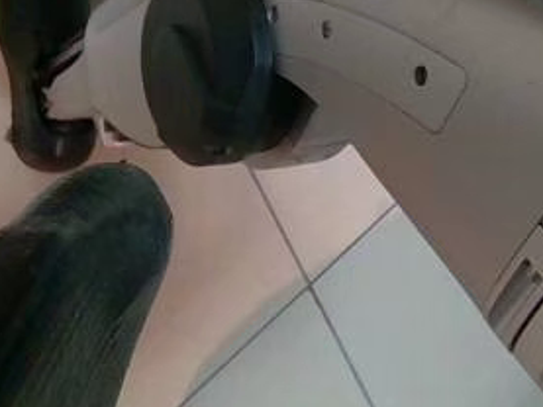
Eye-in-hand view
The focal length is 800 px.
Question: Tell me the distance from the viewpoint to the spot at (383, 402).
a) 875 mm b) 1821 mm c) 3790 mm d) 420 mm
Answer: a

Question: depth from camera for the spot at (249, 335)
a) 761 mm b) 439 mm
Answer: a

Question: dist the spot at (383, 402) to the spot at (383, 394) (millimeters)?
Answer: 9 mm

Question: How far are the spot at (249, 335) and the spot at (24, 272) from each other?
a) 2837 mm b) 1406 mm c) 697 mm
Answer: c

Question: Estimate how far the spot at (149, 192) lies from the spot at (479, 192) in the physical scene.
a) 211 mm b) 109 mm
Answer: b

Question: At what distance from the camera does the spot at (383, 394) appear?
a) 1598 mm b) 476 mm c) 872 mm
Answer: c

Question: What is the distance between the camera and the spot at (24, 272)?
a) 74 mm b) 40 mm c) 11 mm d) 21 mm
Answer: a

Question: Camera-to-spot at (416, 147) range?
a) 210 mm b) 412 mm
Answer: a

